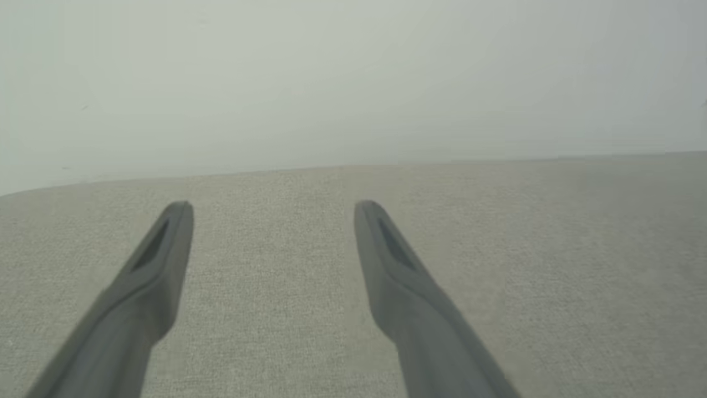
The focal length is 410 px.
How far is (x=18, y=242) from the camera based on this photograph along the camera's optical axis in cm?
34.5

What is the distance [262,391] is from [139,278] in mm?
187

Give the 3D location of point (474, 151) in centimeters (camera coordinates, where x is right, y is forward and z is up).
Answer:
(20.4, 74.2, 8.3)

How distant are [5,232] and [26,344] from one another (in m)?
0.187

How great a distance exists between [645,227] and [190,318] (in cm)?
39.1

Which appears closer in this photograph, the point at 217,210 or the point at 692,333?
the point at 692,333

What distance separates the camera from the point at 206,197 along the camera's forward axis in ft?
1.394

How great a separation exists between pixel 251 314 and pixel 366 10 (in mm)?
482

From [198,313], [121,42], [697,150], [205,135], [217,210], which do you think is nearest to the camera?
[198,313]

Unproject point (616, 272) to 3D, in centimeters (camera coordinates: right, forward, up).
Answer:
(19.7, 33.9, -5.5)

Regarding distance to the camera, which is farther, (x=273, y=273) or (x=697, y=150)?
(x=697, y=150)

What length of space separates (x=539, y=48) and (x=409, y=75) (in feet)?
0.666

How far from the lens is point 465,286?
317mm

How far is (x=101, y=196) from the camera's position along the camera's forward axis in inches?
16.96

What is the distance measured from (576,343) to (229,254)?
0.252 metres

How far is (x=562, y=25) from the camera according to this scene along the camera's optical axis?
0.656m

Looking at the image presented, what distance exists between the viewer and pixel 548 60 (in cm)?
67.9

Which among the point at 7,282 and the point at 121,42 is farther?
the point at 121,42

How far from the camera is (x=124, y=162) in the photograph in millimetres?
651

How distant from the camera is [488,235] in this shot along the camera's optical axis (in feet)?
1.226

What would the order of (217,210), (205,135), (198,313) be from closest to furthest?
(198,313) → (217,210) → (205,135)

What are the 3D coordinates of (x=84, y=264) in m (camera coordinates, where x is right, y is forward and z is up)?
(-0.226, 0.316, -0.056)

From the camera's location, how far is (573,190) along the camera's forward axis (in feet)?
1.492
